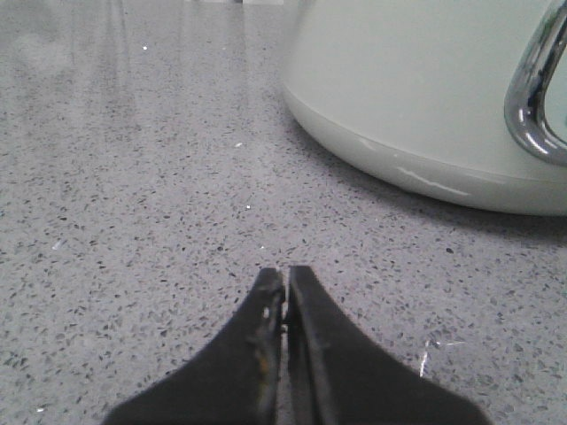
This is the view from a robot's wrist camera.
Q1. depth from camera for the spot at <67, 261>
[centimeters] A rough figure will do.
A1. Around 19 cm.

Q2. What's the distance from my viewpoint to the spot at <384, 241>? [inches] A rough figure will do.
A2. 8 in from the camera.

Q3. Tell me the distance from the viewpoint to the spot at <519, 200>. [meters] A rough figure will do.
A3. Looks like 0.19 m.

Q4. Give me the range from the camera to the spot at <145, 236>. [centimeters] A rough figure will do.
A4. Estimated at 20 cm.

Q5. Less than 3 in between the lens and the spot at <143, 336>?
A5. no

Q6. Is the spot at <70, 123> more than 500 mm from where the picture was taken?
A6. no

